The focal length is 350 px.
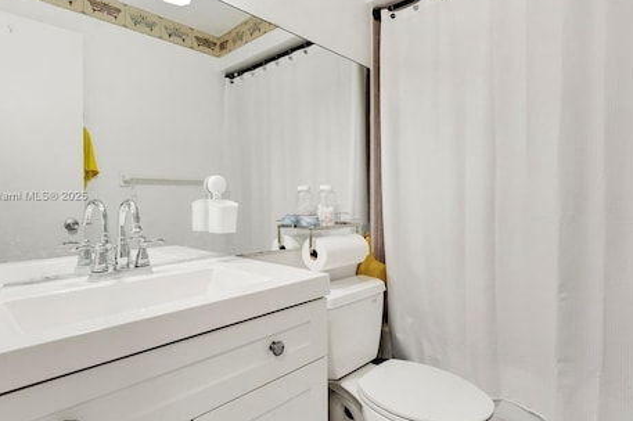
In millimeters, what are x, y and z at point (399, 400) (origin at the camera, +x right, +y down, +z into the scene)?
(273, 604, 1113)

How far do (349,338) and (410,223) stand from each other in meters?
0.58

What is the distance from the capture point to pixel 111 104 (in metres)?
1.09

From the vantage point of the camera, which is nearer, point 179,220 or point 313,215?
point 179,220

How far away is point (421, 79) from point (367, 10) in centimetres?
51

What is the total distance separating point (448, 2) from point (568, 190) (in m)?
0.94

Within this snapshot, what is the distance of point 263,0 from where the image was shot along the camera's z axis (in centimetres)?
133

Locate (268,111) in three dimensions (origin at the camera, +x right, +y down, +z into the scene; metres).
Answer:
(-0.19, -0.41, 1.45)

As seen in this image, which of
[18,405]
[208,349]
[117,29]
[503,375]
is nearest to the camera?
[18,405]

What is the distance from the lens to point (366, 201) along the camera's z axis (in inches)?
70.8

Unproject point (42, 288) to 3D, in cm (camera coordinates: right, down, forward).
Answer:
(-65, 18, 93)

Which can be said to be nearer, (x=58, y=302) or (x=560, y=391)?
(x=58, y=302)

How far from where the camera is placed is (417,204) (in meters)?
1.56

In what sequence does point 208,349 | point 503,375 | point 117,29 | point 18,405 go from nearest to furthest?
point 18,405
point 208,349
point 117,29
point 503,375

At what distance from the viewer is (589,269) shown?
3.66ft

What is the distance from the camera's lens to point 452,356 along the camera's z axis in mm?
1482

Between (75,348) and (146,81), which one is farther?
(146,81)

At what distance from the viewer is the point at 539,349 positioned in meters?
1.24

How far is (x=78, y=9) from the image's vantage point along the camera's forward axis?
1026 millimetres

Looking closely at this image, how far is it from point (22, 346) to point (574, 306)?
1.47 meters

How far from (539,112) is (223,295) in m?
1.23

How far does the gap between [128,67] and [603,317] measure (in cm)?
174

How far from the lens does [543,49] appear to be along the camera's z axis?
117cm
